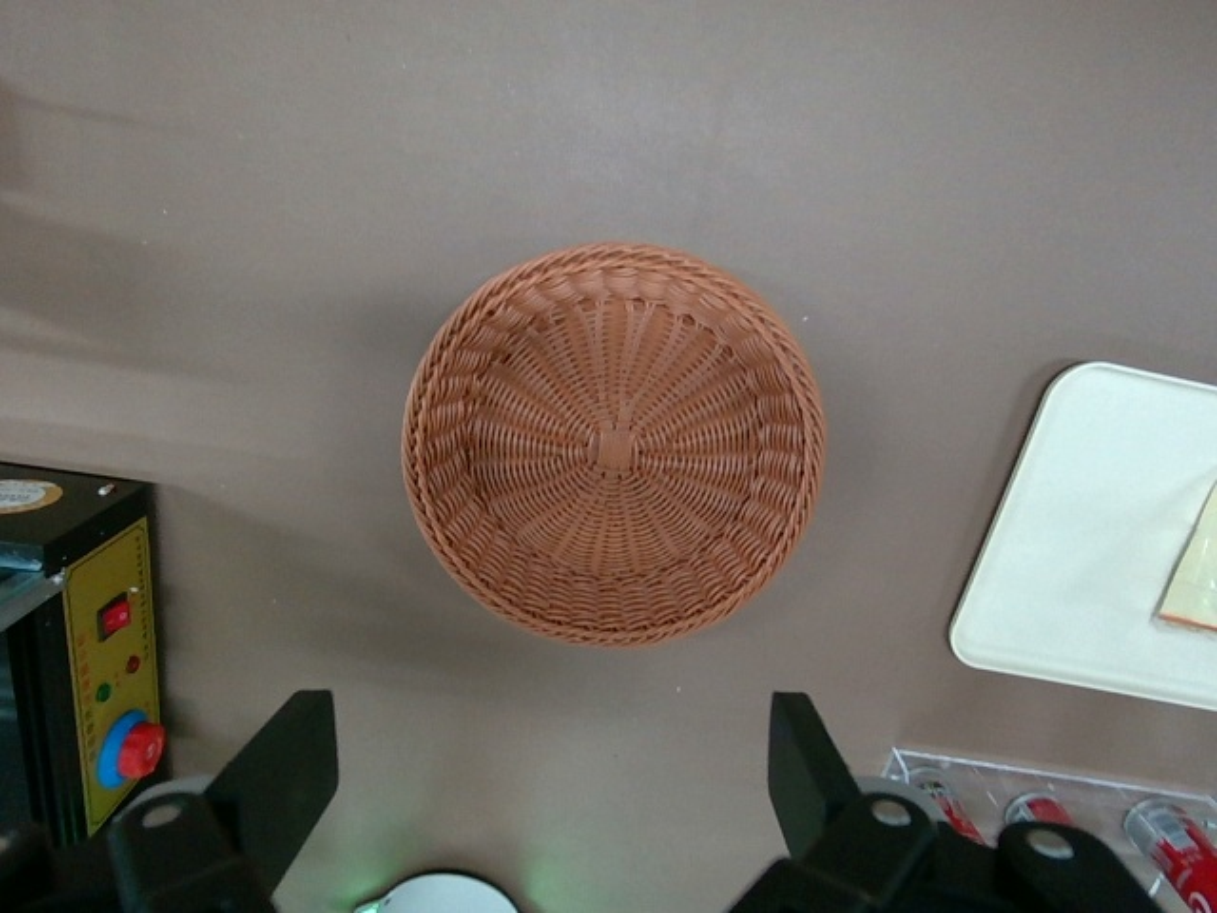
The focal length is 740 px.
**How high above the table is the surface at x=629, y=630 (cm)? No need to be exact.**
Roughly 5 centimeters

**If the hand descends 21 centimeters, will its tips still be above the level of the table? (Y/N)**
Y

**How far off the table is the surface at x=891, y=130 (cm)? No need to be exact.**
Roughly 0 centimeters

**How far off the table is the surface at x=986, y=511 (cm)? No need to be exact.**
Roughly 0 centimeters

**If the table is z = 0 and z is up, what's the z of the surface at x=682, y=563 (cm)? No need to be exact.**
Roughly 2 centimeters

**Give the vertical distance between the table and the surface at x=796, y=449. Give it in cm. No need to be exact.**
Roughly 4 centimeters

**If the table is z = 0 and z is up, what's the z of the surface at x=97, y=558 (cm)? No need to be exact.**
Roughly 8 centimeters

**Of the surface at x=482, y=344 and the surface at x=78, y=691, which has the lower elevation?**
The surface at x=482, y=344

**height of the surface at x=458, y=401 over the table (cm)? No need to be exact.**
Roughly 2 centimeters

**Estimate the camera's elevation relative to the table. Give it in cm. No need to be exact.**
Roughly 54 centimeters

